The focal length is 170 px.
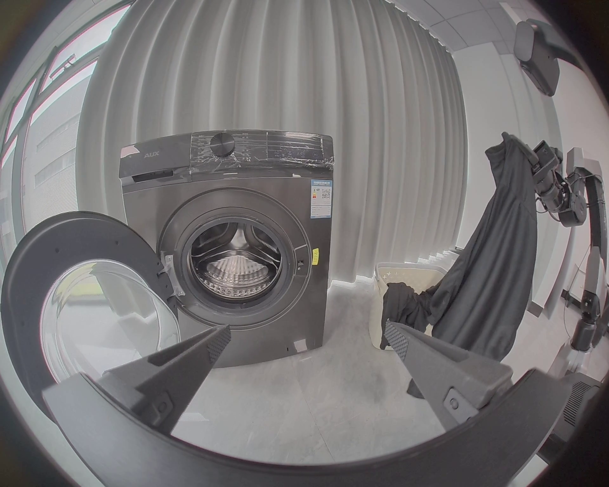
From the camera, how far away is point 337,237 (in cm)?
110.1

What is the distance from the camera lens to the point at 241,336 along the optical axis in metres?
0.516

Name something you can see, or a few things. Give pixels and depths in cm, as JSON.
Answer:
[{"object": "drum", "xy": [237, 269], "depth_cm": 68.5}]

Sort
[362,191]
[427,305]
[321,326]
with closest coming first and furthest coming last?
1. [427,305]
2. [321,326]
3. [362,191]

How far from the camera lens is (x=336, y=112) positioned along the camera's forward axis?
2.431 ft

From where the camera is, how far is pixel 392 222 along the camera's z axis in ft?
3.833

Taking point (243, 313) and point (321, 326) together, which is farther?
point (321, 326)

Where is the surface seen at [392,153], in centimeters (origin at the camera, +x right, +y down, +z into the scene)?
(62.7, -63.6, 98.7)

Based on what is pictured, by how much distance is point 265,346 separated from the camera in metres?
0.562

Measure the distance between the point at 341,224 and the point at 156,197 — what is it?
3.197 feet

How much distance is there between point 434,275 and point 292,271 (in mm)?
734

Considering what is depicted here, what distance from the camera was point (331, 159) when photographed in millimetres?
417

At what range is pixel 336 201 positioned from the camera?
964 mm

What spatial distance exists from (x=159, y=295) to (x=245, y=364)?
0.463 metres

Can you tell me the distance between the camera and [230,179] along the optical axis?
36.3cm

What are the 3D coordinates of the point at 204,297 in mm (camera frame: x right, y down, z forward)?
(-305, 166, 448)

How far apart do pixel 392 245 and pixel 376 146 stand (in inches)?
29.41

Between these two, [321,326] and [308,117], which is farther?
[308,117]
